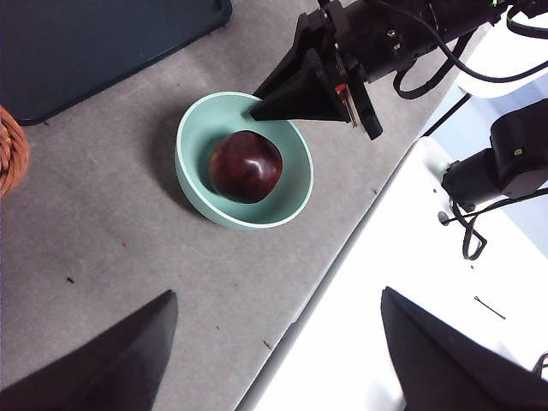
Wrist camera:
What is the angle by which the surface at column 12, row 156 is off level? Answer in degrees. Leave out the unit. 17
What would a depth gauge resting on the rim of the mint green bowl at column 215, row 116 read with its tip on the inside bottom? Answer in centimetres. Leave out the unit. 5.6
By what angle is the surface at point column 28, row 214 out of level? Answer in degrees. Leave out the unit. 0
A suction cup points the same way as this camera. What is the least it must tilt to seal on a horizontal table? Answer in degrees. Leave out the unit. 35
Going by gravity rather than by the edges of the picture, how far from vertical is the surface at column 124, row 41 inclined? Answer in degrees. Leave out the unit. 90
